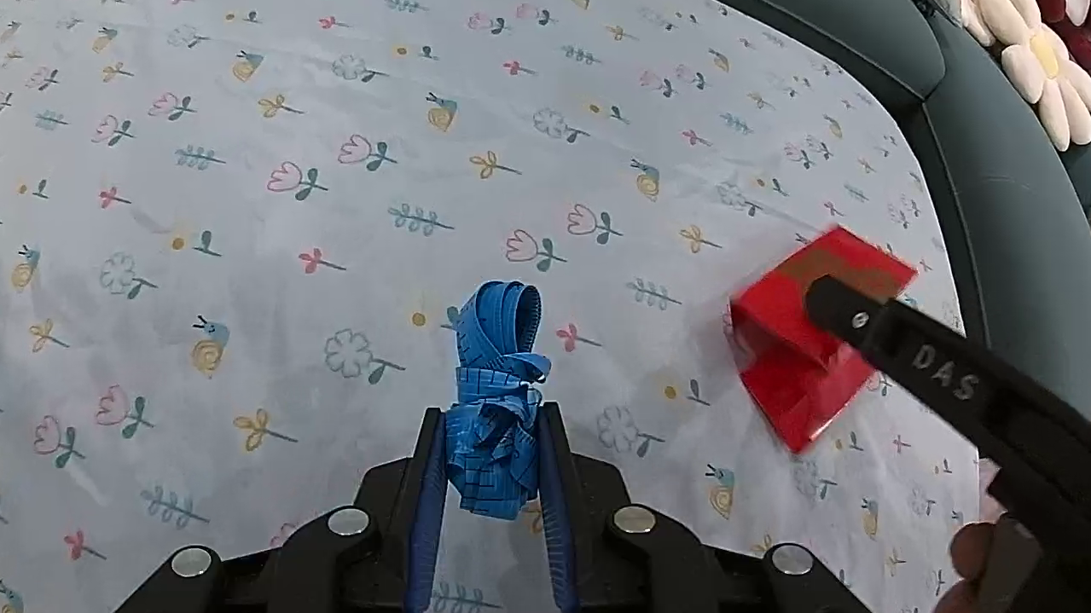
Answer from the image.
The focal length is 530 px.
From the camera's point of view, does the small blue scrap need to move closer or farther to get to the red card packet?
Answer:
farther
With the small blue scrap as the reference, is the red card packet to its left or right in the image?
Answer:
right
Is the width of the small blue scrap larger than 4 centimeters?
Answer:
no
